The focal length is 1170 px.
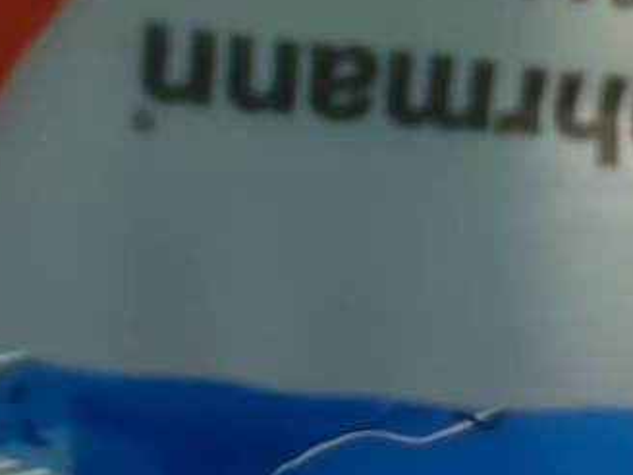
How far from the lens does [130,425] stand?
0.291m

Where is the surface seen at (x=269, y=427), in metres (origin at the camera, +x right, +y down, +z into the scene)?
(-0.013, 0.053, 0.339)

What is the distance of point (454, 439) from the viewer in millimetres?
350

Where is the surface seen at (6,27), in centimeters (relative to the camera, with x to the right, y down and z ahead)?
(-11.0, -7.5, 43.1)

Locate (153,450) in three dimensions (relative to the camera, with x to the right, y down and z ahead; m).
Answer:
(-0.040, 0.053, 0.304)

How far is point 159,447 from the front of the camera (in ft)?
1.008

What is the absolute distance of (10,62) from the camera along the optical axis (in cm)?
42.6

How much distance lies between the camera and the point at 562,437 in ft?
1.127

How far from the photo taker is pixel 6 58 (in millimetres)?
427

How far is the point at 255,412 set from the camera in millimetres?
319

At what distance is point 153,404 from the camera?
0.925ft

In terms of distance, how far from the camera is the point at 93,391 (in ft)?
0.860
